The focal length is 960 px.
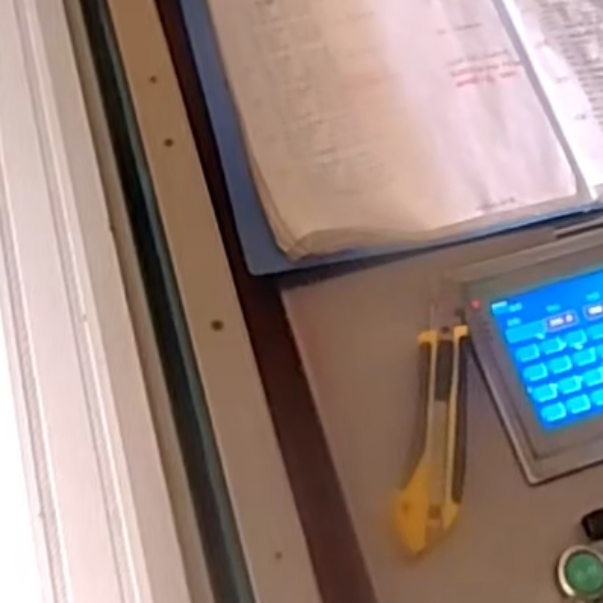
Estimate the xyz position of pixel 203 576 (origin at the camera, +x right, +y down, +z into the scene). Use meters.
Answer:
(-0.044, 0.126, 0.463)

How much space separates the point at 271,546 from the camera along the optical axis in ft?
1.536

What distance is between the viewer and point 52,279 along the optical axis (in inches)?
20.00

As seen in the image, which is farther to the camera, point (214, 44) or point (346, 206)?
point (214, 44)

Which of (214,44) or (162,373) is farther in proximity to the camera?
(214,44)

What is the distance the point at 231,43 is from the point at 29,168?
0.219 metres

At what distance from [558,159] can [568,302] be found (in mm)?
102

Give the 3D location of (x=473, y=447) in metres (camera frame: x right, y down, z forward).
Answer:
(0.101, 0.085, 0.563)

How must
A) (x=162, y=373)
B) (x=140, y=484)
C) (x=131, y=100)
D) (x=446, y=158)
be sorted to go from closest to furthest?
(x=140, y=484) → (x=162, y=373) → (x=131, y=100) → (x=446, y=158)

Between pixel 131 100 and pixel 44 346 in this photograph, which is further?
pixel 131 100

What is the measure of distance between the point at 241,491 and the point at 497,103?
0.336m

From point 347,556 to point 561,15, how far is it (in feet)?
1.441

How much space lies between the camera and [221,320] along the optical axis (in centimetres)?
52.3

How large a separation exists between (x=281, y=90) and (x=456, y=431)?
279mm

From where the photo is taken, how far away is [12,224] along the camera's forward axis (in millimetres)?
524

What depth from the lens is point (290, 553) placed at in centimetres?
46.8

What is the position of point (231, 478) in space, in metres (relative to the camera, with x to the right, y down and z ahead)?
(-0.033, 0.085, 0.484)

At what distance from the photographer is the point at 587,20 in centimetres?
69.1

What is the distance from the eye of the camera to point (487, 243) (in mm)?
620

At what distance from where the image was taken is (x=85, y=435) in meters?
0.471

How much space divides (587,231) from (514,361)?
0.364 ft

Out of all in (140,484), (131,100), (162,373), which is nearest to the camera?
(140,484)

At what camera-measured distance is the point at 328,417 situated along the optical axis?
0.586 m
